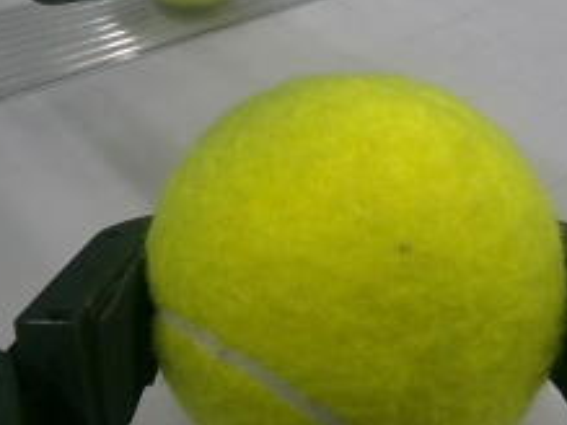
Of the ball seen at (x=353, y=281) and the tray seen at (x=73, y=40), which lies nearer to the camera?
[A] the tray [B] the ball
Answer:
[B]
depth of the surface at (x=291, y=73)
[A] 455 mm [B] 165 mm [C] 274 mm [D] 757 mm
Answer:
[C]
Which is closer: the surface at (x=286, y=410), the surface at (x=280, y=22)?
[A] the surface at (x=280, y=22) [B] the surface at (x=286, y=410)
Answer:
[B]
State how much farther from the camera the surface at (x=135, y=73) is than the surface at (x=71, y=138).
[A] 42 mm [B] 64 mm
Answer:
[A]
In this picture, how far from the camera is the surface at (x=107, y=136)?
[A] 112 mm [B] 230 mm
Answer:
[B]
